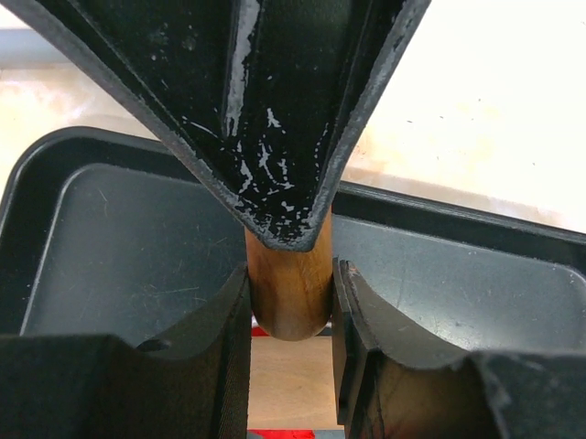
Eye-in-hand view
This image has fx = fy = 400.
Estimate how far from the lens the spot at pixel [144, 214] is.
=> 23.1 centimeters
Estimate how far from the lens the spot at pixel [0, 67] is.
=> 24.1 centimeters
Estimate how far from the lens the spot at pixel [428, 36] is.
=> 23.5 centimeters
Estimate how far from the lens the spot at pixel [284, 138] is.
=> 7.7 centimeters
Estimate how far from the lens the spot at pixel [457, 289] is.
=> 21.8 centimeters
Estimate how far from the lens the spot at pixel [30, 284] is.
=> 22.8 centimeters
